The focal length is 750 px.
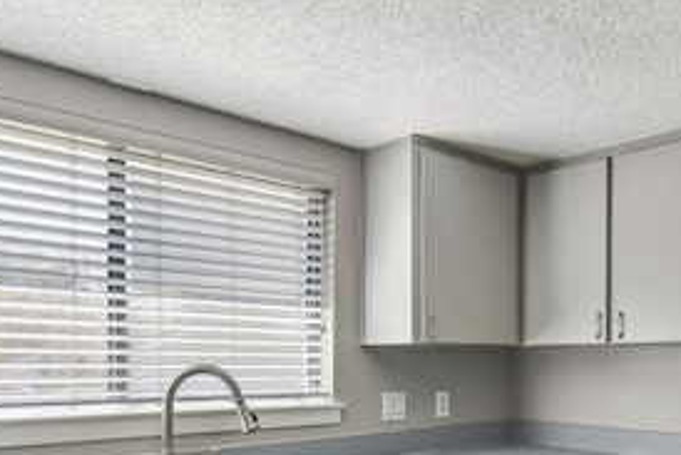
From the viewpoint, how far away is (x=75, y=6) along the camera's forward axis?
2.11m

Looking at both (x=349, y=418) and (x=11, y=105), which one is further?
(x=349, y=418)

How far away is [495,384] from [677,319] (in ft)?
3.65

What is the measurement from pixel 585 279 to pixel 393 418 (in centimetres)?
99

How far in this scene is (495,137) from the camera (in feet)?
9.67

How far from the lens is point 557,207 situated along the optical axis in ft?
10.2

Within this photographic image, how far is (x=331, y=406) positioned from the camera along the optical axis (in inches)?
116

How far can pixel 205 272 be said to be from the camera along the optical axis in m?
2.81

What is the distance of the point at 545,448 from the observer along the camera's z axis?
126 inches

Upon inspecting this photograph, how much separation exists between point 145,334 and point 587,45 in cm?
167

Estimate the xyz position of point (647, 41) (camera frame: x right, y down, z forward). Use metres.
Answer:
(0.83, -0.50, 2.01)

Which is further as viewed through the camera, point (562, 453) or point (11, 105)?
point (562, 453)

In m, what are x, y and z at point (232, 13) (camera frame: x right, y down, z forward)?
(-0.24, -0.51, 2.07)

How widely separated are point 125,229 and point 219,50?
709 mm

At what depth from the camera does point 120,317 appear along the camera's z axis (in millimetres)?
2634

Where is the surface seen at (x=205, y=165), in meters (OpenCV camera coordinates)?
(-0.44, -0.20, 2.84)

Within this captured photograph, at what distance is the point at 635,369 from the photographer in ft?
9.81

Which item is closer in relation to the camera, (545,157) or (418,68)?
(418,68)

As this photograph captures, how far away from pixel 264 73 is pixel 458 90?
1.95ft

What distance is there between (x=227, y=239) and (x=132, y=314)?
1.42ft

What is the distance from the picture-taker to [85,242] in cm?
257
